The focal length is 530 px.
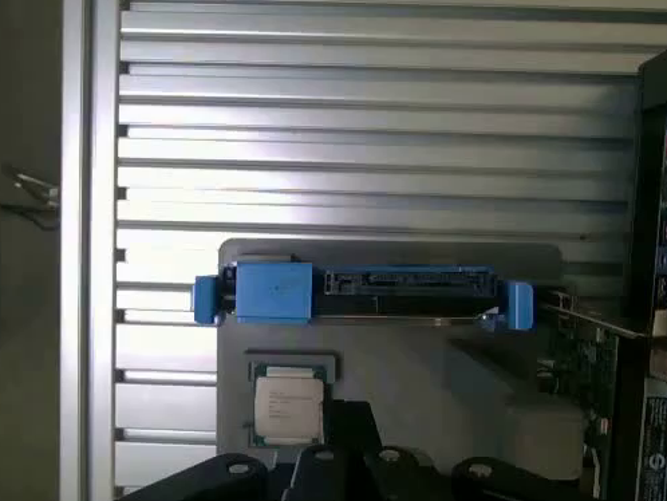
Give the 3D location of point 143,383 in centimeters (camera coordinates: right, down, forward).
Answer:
(-12.5, 8.8, 33.6)

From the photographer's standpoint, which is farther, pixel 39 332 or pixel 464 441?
pixel 39 332

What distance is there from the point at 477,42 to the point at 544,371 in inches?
8.11

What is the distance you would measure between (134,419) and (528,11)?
14.29 inches

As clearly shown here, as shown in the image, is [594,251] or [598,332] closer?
[598,332]

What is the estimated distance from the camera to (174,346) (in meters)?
0.335

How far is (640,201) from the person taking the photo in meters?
0.325

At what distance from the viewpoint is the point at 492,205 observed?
0.344m

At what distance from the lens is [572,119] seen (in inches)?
13.53

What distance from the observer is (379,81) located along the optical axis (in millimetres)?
339

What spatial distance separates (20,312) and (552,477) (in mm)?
1216

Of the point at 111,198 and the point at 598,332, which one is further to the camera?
the point at 111,198

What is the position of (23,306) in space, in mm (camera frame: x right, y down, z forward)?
(-694, 124, 1128)

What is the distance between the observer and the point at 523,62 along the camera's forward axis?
34.2 centimetres

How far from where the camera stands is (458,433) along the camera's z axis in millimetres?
335

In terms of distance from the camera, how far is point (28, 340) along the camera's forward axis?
1129mm

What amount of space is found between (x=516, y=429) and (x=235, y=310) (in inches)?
4.54

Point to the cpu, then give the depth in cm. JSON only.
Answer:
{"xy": [287, 407], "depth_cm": 31.8}
